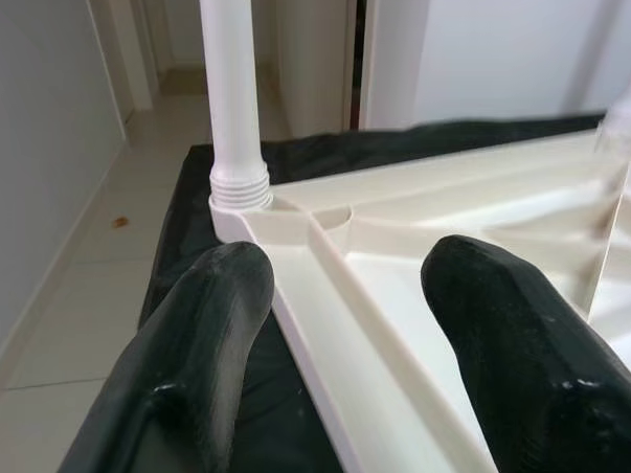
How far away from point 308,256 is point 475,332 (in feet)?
0.771

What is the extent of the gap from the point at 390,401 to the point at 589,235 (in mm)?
233

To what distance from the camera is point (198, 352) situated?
6.3 cm

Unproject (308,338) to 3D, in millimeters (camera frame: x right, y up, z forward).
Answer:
(-4, -57, 239)

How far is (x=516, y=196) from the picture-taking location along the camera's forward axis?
37.4 centimetres

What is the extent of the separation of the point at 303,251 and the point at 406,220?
0.300ft

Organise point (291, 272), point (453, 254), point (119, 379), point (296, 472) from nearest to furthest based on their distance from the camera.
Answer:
1. point (119, 379)
2. point (453, 254)
3. point (296, 472)
4. point (291, 272)

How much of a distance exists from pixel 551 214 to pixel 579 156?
112 millimetres

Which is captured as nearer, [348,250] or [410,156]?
[348,250]

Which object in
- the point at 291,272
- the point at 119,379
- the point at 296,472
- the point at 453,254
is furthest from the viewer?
the point at 291,272

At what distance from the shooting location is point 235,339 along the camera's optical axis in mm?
74

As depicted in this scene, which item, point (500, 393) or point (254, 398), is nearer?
point (500, 393)

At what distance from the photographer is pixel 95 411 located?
0.059 meters

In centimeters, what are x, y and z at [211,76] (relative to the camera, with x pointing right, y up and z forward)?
(-7.3, 11.3, 29.8)

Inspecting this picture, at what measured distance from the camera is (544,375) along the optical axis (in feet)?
0.192

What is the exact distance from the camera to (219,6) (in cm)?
26.7

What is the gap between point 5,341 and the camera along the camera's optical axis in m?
0.953

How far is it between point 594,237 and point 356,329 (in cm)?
21.7

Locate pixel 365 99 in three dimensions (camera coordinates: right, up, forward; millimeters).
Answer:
(101, 275, 852)

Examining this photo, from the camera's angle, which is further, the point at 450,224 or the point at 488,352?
the point at 450,224

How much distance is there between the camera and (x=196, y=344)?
0.063 metres

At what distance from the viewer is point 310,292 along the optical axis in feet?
0.895

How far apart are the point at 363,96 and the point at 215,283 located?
84.5 centimetres
